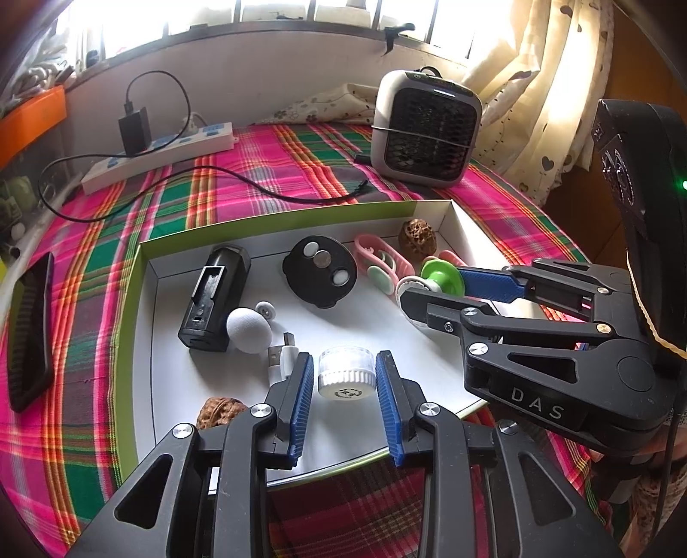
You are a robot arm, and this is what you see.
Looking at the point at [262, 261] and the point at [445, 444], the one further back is the point at [262, 261].
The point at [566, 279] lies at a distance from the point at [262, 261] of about 19.2 cm.
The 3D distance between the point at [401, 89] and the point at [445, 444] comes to 28.3 cm.
